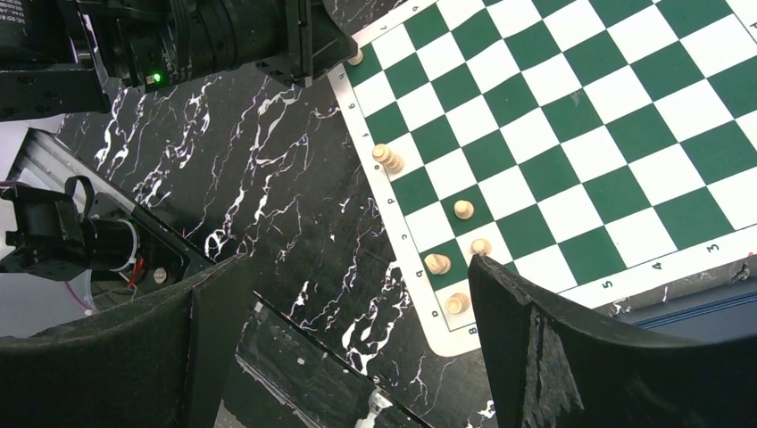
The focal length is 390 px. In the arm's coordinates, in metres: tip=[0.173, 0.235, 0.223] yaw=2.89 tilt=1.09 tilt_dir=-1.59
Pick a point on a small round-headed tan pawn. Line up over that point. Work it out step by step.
Small round-headed tan pawn: pixel (437, 262)
Spot straight below the gripper: (463, 274)
Offset right in the image ≈ -0.013 m
Offset up in the image ≈ 0.009 m
Image right, in the arm's axes = (cos(yaw), sin(yaw)) = (cos(2.89), sin(2.89)) = (-0.969, 0.249)
Image up, in the arm's axes = (-sin(yaw), cos(yaw)) = (-0.249, -0.969)
Move = offset right · image right + offset up · image up = -0.013 · (-0.969, 0.249) + 0.009 · (-0.249, -0.969) = (0.010, -0.012) m
New position = tip + move = (0.173, 0.235) + (0.010, -0.012) = (0.183, 0.223) m
Distance to move = √(0.010² + (-0.012)²) = 0.016 m
Lined up before the move (within 0.02 m)? 0.016 < 0.02, so yes
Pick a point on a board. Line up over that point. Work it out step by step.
Board: pixel (561, 111)
Spot straight below the gripper: (463, 274)
Offset right in the image ≈ 0.089 m
Offset up in the image ≈ 0.134 m
Image right, in the arm's axes = (cos(yaw), sin(yaw)) = (cos(2.89), sin(2.89)) = (-0.969, 0.249)
Image up, in the arm's axes = (-sin(yaw), cos(yaw)) = (-0.249, -0.969)
Move = offset right · image right + offset up · image up = 0.089 · (-0.969, 0.249) + 0.134 · (-0.249, -0.969) = (-0.120, -0.108) m
New position = tip + move = (0.173, 0.235) + (-0.120, -0.108) = (0.053, 0.127) m
Distance to move = √((-0.120)² + (-0.108)²) = 0.161 m
Lined up before the move (within 0.02 m)? 0.161 ≥ 0.02, so no
